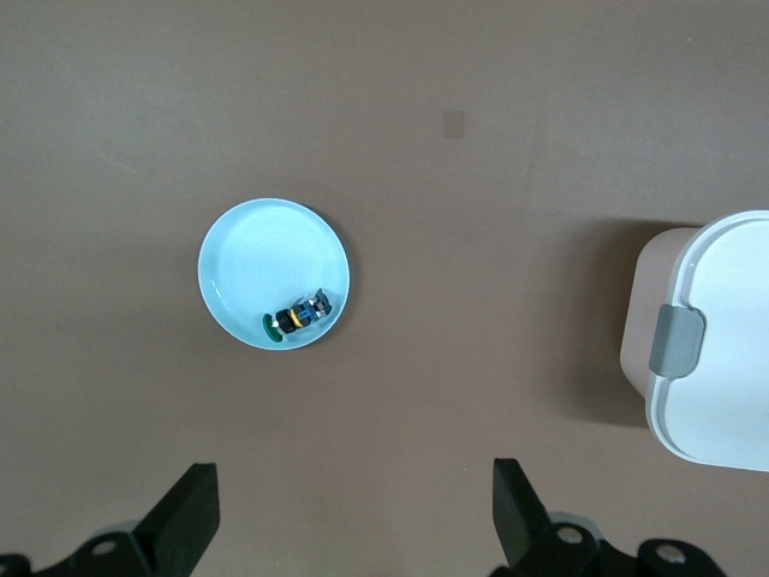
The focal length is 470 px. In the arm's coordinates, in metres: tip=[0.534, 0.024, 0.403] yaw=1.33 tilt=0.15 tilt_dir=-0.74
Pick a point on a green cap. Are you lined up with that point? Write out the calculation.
Green cap: pixel (302, 315)
Going straight down, the gripper lands at: (403, 271)
Offset right in the picture: about -0.117 m
Offset up in the picture: about -0.043 m
Picture right, in the arm's axes = (cos(yaw), sin(yaw)) = (cos(1.33), sin(1.33)) = (0.238, 0.971)
Picture up, in the arm's axes = (-sin(yaw), cos(yaw)) = (-0.971, 0.238)
Move = offset right * picture right + offset up * picture up = -0.117 * (0.238, 0.971) + (-0.043) * (-0.971, 0.238) = (0.014, -0.124) m
Goal = tip + move = (0.534, 0.024) + (0.014, -0.124) = (0.548, -0.100) m
Distance to move = sqrt(0.014^2 + (-0.124)^2) = 0.125 m
Lined up (within 0.02 m)? 0.125 >= 0.02, so no
